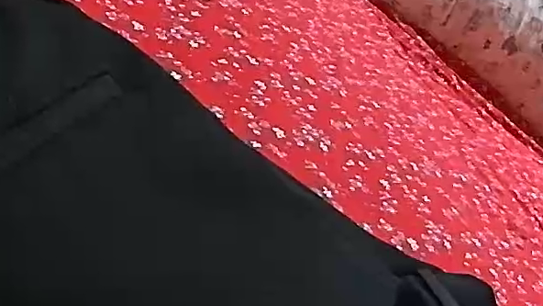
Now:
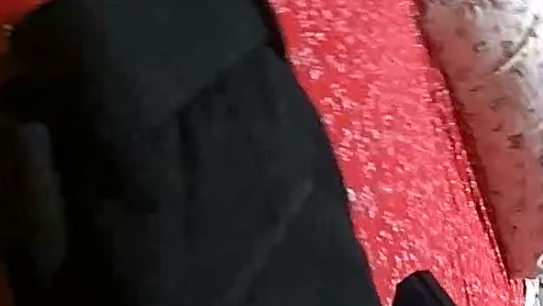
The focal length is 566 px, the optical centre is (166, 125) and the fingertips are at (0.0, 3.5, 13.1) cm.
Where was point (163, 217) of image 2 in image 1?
out of view
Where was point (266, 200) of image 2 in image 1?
[12, 100]
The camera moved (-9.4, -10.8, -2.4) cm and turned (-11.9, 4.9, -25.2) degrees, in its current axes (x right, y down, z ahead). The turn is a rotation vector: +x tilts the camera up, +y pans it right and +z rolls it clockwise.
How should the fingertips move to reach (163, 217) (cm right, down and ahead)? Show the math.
Match in image 1: out of view, so can't triangulate
Estimated depth ≈ 15.5 cm
Right of the camera = (x − centre x) × depth ÷ focal length = (163 − 166) × 15.5 ÷ 566 = -0.1 cm
Down from the camera = (y − centre y) × depth ÷ focal length = (217 − 125) × 15.5 ÷ 566 = 2.5 cm
From the fingertips = (right, down, depth) − fingertips = (-0.1, 2.5, 15.5) − (0.0, 3.5, 13.1) = (-0.1, -1.0, 2.4) cm
Between the fingers? no
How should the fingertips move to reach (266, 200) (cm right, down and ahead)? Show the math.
Match in image 1: (12, 100)
Lens distortion: small
With the camera's turn undone = (12, 100) rotated by (11.9, -4.9, 25.2) degrees = (6, -99)
Shift in y = -99 − 200 = -299 px
Pixels from centre = -99 − 125 = -224 px
Depth = (focal length × move down − pixels from centre × move ahead) ÷ shift = (566 × (-10.8) − (-224) × (-2.4)) ÷ (-299) = (-6112.8 − 537.6) ÷ (-299) = -6650.4 ÷ (-299) = 22.2 cm
Right of the camera = (x − centre x) × depth ÷ focal length = (266 − 166) × 22.2 ÷ 566 = 3.9 cm
Down from the camera = (y − centre y) × depth ÷ focal length = (200 − 125) × 22.2 ÷ 566 = 2.9 cm
From the fingertips = (right, down, depth) − fingertips = (3.9, 2.9, 22.2) − (0.0, 3.5, 13.1) = (3.9, -0.6, 9.1) cm
Between the fingers? no
